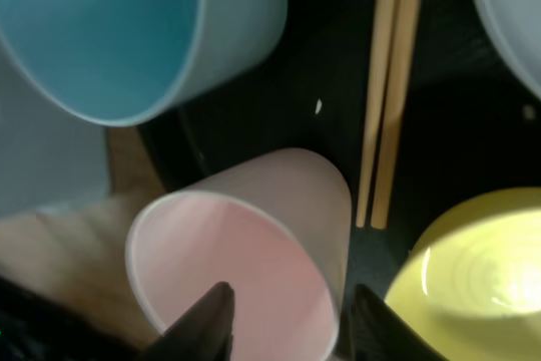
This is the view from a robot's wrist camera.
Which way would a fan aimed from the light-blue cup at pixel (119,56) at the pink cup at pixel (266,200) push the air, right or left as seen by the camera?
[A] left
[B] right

[B]

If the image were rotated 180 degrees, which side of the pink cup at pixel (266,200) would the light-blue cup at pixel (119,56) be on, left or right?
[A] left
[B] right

[B]

